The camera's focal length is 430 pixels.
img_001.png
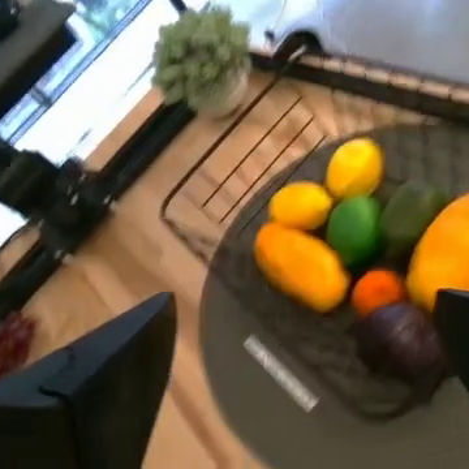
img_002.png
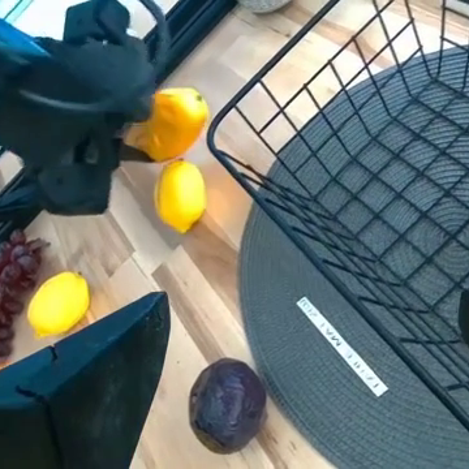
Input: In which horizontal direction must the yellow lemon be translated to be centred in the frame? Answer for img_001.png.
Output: left
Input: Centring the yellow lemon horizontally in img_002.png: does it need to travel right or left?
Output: right
